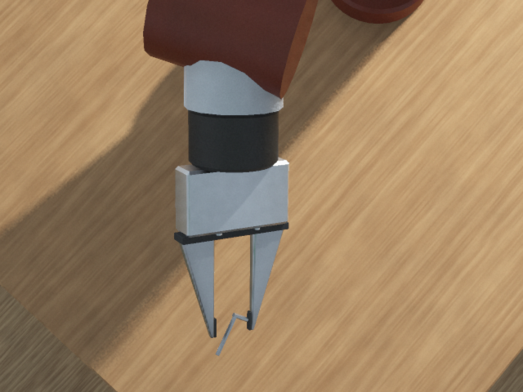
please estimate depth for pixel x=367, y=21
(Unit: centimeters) about 112.4 cm
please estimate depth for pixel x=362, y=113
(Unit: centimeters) about 110.4 cm
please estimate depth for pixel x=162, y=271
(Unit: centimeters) about 106.2 cm
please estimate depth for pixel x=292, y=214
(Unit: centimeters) about 107.6 cm
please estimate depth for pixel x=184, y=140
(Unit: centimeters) about 109.8 cm
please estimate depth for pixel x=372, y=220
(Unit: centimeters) about 107.4 cm
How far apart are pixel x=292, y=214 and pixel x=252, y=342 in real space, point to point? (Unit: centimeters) about 14.9 cm
